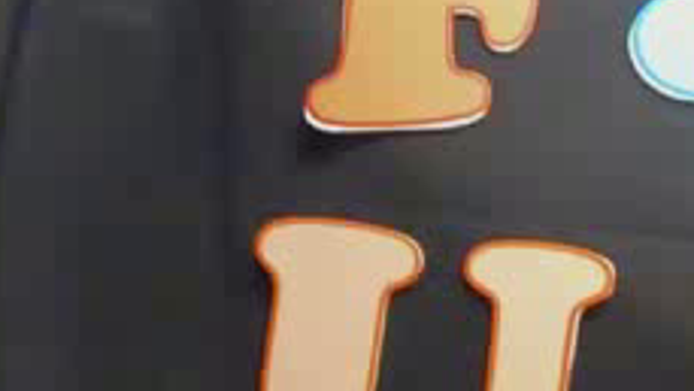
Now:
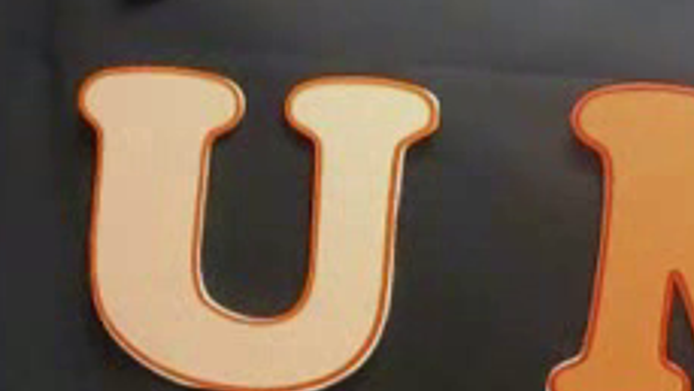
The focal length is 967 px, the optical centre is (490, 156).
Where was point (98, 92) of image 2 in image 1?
[276, 239]
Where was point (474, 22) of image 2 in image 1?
[647, 190]
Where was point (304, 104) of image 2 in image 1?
[483, 264]
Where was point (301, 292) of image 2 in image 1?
out of view
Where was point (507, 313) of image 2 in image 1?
out of view
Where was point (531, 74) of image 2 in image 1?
out of view
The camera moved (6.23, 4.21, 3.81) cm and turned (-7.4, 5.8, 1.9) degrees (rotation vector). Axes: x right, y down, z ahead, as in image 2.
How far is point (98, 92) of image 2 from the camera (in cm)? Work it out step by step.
Match in image 1: (276, 239)
Lens distortion: too large to triangulate
Depth by eye ≈ 76.7 cm
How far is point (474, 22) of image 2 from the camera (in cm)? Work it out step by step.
Match in image 1: (647, 190)
Lens distortion: too large to triangulate
Depth by eye ≈ 76.5 cm
